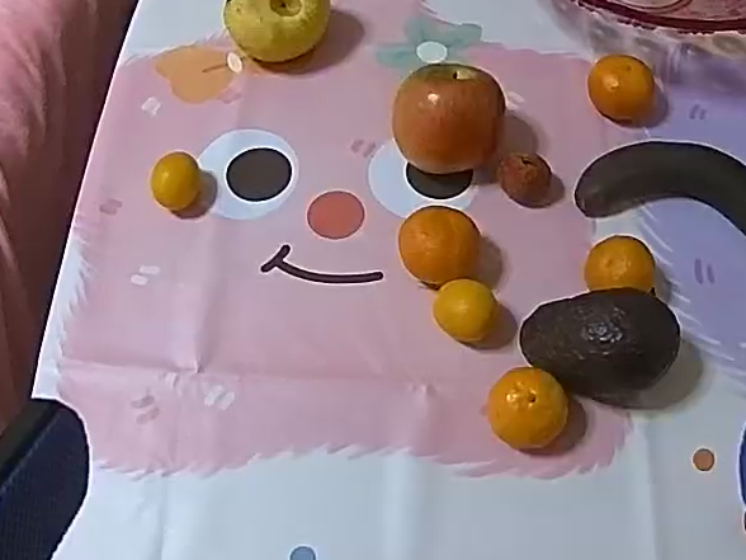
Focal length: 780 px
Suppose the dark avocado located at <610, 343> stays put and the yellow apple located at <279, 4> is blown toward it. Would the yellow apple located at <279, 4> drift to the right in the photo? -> Yes.
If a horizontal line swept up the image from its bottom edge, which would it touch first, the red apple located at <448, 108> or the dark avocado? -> The dark avocado.
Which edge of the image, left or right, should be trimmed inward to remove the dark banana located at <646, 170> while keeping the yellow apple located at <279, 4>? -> Right.
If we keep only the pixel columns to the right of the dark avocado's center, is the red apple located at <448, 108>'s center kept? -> No.
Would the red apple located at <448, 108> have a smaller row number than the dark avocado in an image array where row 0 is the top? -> Yes.
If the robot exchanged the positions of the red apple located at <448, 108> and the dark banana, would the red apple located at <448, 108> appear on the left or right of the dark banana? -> Right.
